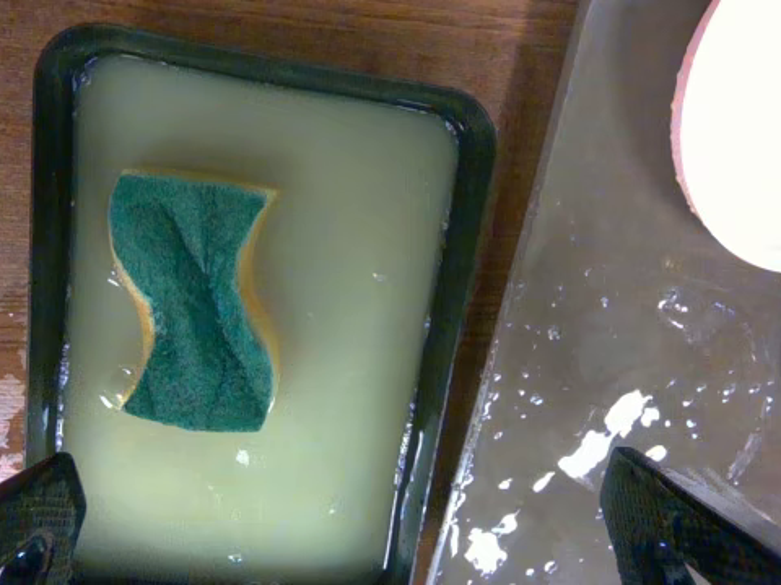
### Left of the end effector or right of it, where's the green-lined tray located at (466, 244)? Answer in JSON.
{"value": "right"}

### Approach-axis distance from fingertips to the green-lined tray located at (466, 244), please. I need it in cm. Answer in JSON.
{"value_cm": 16.6}

